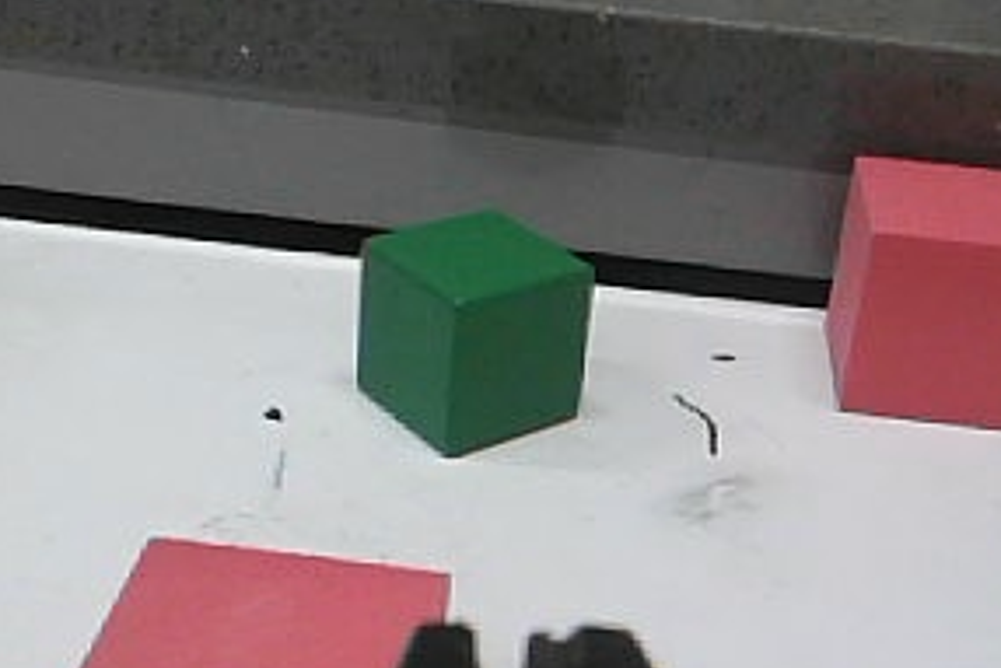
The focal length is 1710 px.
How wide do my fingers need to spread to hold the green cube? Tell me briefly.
Close to 2.6 inches.
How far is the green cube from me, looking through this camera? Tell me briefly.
Estimated at 18.3 inches.
